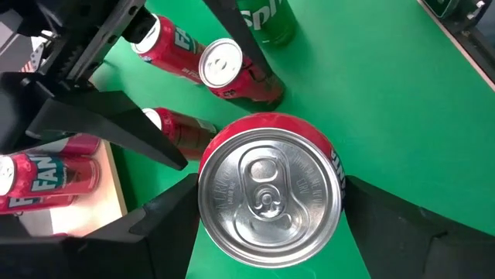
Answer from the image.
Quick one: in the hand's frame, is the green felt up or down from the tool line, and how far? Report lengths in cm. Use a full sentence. From the hand camera's perspective, the green felt is offset from the gripper centerline by 1.3 centimeters up.
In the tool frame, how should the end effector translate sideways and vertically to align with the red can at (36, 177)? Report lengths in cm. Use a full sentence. It's 31.8 centimeters left and 11.4 centimeters down in the gripper's frame.
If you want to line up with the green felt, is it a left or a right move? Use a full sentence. Aligning the TCP with the green felt requires a shift to the right.
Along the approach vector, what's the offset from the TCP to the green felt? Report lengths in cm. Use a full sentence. Only counting the approach direction, the green felt is forward of the fingertip plane by 21.1 centimeters.
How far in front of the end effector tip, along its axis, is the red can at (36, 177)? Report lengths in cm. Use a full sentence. Ignoring sideways offset, the red can at (36, 177) is ahead of the fingertips along the approach axis by 22.1 centimeters.
